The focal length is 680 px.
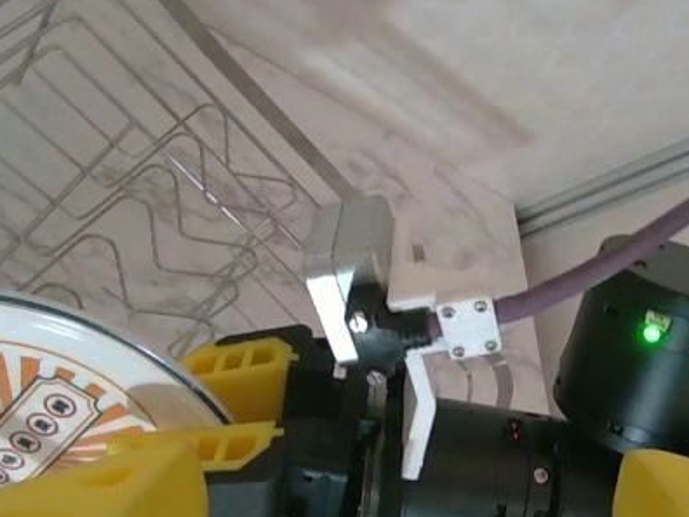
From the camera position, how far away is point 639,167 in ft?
2.624

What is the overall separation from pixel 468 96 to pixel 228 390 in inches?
19.42

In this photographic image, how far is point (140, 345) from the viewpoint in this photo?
0.766 ft

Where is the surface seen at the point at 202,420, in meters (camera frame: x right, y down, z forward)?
(-0.050, 0.058, 0.248)

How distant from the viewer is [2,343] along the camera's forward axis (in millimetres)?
239

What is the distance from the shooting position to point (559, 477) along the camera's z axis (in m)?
0.221

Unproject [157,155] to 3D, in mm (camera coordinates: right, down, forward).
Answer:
(-129, -72, 490)

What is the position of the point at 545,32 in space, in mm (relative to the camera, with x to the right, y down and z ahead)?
(177, -199, 587)

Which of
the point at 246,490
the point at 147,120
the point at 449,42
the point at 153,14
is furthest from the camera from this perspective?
the point at 449,42

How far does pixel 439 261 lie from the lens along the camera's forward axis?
0.710 metres

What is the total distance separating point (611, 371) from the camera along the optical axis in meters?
0.206

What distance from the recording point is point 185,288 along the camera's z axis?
47.0cm

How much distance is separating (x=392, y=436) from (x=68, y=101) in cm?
34.0

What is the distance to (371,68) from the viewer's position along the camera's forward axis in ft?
2.060

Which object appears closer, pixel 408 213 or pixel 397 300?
pixel 397 300

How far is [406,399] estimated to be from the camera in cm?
22.6

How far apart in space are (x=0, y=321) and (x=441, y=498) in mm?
155

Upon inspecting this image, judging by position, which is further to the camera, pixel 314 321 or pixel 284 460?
pixel 314 321

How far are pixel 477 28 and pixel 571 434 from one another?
437 millimetres

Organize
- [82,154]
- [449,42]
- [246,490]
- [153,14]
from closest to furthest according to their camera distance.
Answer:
1. [246,490]
2. [82,154]
3. [153,14]
4. [449,42]

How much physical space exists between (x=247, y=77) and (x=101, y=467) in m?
0.532

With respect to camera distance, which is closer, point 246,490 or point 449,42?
point 246,490

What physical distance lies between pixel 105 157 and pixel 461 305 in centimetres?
34.1
